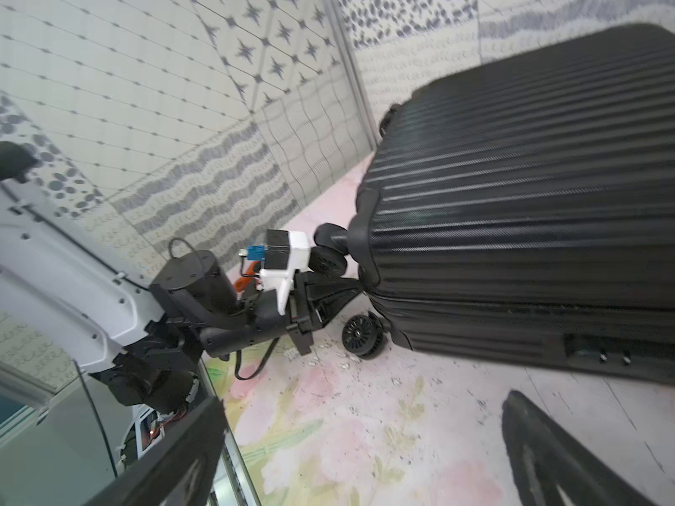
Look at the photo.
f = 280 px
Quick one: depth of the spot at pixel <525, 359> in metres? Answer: 0.281 meters
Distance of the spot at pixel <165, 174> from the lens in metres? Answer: 0.667 meters
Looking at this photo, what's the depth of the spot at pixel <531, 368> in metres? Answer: 0.320 meters
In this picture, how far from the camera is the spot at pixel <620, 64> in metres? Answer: 0.279 meters
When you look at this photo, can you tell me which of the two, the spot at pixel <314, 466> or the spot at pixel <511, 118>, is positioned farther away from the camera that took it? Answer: the spot at pixel <314, 466>
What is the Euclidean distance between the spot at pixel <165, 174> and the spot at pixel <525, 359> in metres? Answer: 0.747 meters
